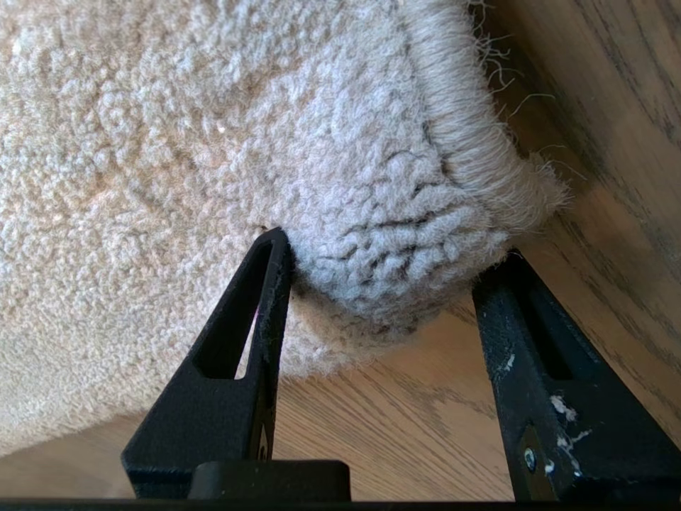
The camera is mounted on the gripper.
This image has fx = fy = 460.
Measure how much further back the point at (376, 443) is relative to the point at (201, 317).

6.5cm

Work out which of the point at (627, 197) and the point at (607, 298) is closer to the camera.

The point at (627, 197)

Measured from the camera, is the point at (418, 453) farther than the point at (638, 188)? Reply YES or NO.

YES

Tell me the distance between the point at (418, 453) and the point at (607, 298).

14.4cm

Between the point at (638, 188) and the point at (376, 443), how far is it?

18.2cm

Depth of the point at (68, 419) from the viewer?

26.7cm

